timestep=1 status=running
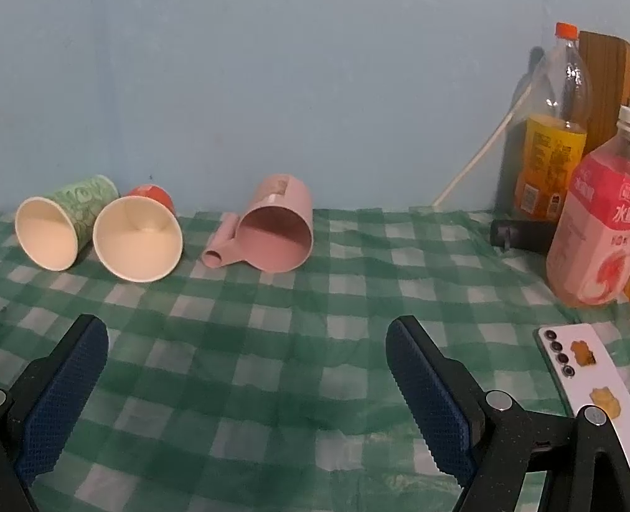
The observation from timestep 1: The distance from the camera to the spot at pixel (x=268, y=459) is 215 mm.
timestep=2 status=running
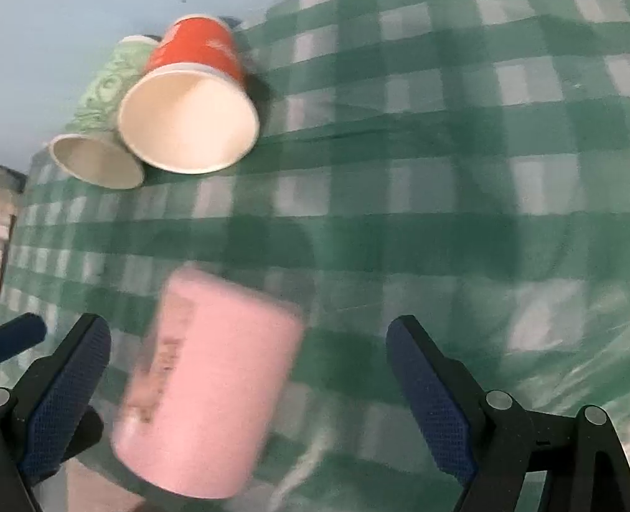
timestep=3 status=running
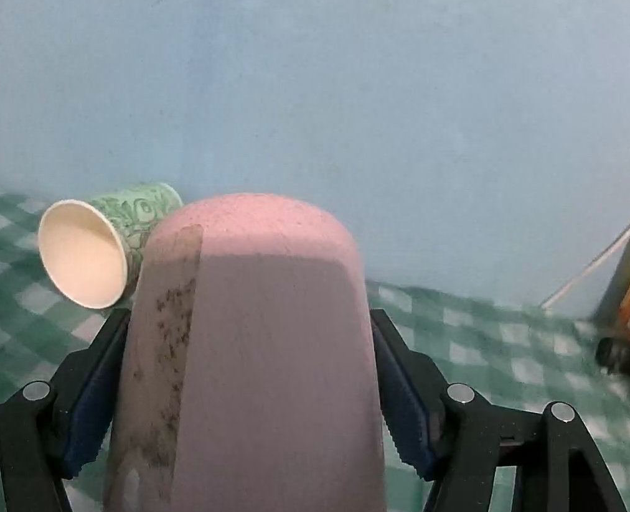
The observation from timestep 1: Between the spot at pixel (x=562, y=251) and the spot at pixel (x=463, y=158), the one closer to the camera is the spot at pixel (x=562, y=251).
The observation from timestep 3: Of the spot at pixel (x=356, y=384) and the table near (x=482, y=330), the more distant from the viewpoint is the table near (x=482, y=330).
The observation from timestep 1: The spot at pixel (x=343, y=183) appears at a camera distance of 485 mm.
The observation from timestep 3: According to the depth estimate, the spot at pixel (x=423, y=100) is 317 mm from the camera.
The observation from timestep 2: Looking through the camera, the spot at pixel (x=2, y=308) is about 419 mm away.
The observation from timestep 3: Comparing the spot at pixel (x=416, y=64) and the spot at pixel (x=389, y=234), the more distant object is the spot at pixel (x=389, y=234).
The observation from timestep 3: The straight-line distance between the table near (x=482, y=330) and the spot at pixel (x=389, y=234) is 138 mm.
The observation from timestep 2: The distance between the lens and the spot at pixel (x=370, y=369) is 178 mm.
